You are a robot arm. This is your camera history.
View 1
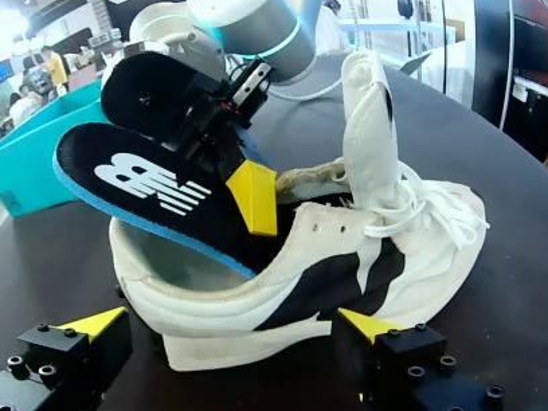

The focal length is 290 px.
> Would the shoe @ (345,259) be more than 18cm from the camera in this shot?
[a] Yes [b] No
b
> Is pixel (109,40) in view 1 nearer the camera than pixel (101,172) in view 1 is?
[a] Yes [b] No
b
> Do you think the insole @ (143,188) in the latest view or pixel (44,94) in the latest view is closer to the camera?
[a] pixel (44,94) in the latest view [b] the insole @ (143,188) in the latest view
b
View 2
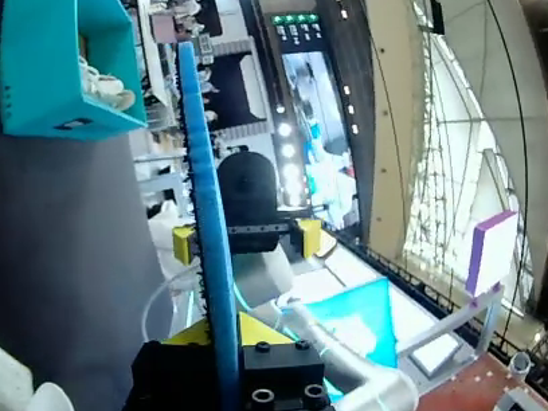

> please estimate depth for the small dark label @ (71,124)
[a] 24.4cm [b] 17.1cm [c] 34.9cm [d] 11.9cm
c
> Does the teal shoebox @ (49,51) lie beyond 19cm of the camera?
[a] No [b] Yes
b
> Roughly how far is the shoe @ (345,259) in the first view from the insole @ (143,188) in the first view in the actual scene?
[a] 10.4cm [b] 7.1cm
a
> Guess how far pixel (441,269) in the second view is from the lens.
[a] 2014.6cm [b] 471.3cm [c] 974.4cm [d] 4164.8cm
b
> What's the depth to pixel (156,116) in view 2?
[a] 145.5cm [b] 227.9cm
b
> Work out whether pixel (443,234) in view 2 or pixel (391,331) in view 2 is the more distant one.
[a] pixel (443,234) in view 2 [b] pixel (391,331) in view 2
a
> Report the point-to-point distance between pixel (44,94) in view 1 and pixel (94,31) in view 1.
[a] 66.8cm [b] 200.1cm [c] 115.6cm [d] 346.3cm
b
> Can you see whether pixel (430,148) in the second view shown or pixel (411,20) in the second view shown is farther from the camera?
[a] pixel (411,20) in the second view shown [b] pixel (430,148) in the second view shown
b
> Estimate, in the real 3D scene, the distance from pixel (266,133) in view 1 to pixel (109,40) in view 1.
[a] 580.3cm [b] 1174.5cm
a
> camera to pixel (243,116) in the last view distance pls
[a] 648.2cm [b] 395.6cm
a
